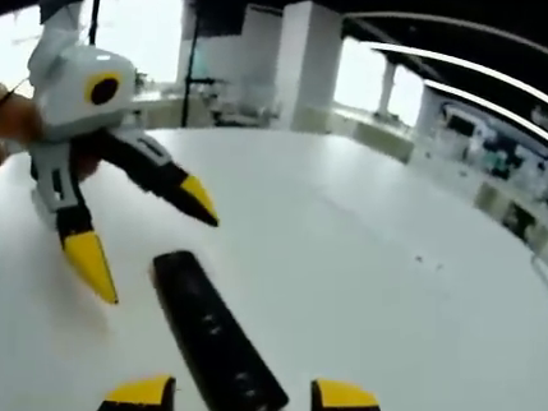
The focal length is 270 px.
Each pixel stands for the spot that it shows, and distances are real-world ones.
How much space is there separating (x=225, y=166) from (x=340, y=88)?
3.964 metres

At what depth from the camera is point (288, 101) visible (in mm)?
3484

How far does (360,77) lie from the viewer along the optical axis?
3.978 metres

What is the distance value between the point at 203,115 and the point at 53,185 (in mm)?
2193

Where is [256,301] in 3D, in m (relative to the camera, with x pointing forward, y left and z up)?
(0.204, 0.013, -0.076)

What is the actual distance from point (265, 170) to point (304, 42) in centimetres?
341.2

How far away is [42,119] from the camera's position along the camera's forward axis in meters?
0.125

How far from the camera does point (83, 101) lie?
5.60 inches

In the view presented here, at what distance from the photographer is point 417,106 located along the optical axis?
4493 millimetres

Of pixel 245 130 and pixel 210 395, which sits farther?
pixel 245 130

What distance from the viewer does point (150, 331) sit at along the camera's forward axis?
0.156 meters

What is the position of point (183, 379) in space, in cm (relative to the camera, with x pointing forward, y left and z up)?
(13.0, 5.3, -10.4)

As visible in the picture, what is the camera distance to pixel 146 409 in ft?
0.209

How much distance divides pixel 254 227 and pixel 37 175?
0.229 meters

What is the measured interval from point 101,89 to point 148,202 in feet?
0.626

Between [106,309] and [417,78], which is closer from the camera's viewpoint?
[106,309]

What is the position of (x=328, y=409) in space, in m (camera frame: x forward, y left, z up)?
(0.073, -0.022, -0.069)

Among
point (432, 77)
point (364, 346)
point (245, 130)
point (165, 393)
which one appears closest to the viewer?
point (165, 393)

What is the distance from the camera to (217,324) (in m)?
0.162

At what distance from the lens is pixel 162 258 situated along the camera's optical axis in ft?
0.693

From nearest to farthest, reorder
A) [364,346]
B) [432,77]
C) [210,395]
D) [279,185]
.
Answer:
[210,395]
[364,346]
[279,185]
[432,77]

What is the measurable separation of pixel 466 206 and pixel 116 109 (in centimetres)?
86.1
